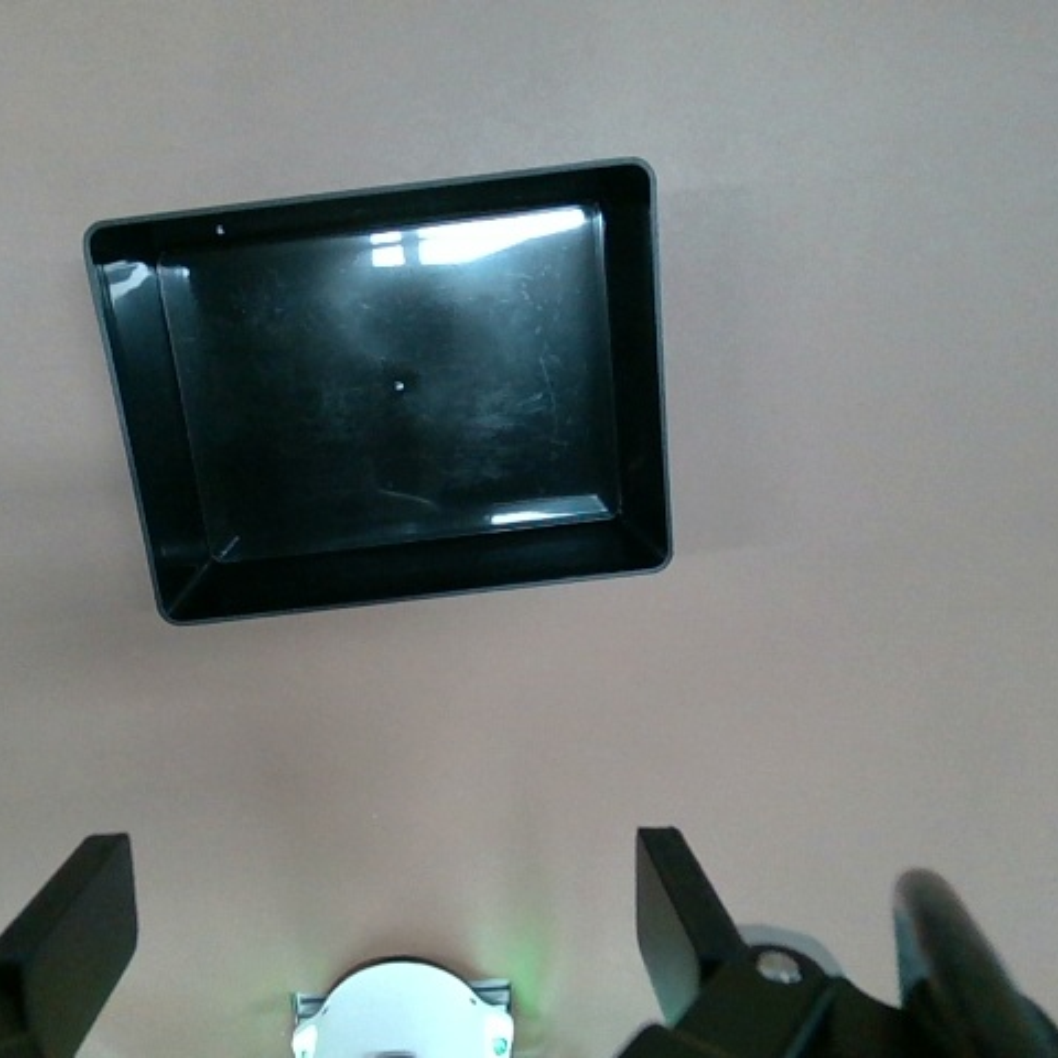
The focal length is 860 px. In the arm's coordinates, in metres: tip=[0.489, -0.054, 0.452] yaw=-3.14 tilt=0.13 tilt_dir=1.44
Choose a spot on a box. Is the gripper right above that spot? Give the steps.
Box: pixel (413, 569)
Where the gripper would land: (430, 458)
Offset right in the image ≈ -0.011 m
Offset up in the image ≈ -0.067 m
Image right, in the arm's axes = (cos(yaw), sin(yaw)) = (cos(-3.14), sin(-3.14)) = (-1.000, -0.002)
Image up, in the arm's axes = (-sin(yaw), cos(yaw)) = (0.002, -1.000)
Move = offset right × image right + offset up × image up = -0.011 × (-1.000, -0.002) + (-0.067) × (0.002, -1.000) = (0.011, 0.067) m
Goal = tip + move = (0.489, -0.054) + (0.011, 0.067) = (0.500, 0.013) m
Length of the move = √(0.011² + 0.067²) = 0.068 m
Lined up (within 0.02 m)? 0.068 ≥ 0.02, so no
